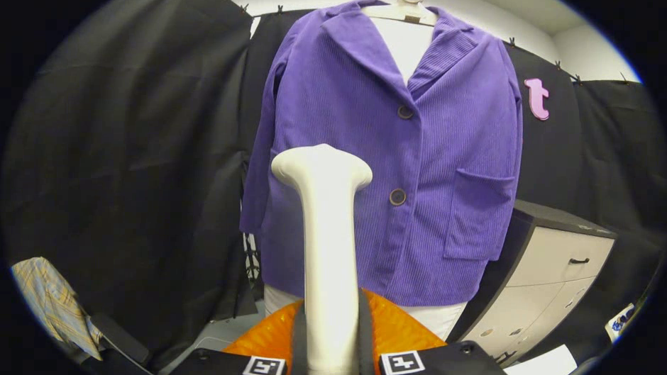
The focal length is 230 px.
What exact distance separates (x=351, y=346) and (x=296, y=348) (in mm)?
27

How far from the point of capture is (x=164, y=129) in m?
0.64

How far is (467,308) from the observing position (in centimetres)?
39.1

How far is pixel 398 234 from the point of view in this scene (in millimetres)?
285

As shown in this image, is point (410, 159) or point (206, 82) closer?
point (410, 159)

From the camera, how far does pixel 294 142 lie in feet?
1.03

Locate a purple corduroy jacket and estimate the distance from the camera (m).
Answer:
(393,152), 0.298 m

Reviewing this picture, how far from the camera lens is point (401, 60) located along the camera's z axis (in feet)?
0.99

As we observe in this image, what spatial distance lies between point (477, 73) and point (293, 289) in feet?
1.66

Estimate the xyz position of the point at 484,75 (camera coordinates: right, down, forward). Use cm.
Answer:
(24.6, -22.0, 27.9)

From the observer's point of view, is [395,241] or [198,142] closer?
[395,241]

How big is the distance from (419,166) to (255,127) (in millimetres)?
939

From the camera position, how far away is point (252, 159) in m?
0.39

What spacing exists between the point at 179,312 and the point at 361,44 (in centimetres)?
131.9

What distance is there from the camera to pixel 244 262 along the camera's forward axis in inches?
45.10

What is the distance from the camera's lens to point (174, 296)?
0.76m

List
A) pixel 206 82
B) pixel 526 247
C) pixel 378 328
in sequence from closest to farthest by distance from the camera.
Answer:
pixel 378 328 → pixel 526 247 → pixel 206 82

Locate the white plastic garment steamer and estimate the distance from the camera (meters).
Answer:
[323,252], 0.124 meters

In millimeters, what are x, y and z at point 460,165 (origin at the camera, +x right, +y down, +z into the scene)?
(177, -38, 290)

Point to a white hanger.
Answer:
(404,9)
